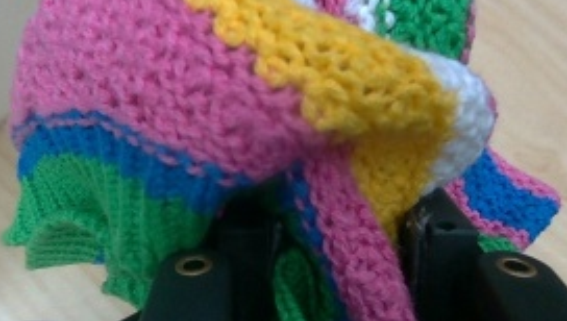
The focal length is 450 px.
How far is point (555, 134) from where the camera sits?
25.7 cm

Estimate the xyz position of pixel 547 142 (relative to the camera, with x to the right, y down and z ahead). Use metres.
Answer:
(0.148, -0.010, 0.254)

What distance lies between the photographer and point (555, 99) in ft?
0.867

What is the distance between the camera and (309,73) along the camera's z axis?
0.206 ft

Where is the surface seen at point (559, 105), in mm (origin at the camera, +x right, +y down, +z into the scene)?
(161, -32, 263)

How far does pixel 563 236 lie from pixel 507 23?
12.8cm

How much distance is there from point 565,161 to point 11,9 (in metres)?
0.275

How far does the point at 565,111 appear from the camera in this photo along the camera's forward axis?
0.864 ft

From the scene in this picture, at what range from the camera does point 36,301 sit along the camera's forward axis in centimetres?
17.8

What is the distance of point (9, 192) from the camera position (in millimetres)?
187

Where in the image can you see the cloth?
(259, 103)

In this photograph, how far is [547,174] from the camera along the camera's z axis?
0.247 metres

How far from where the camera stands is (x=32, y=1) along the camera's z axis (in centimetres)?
16.2
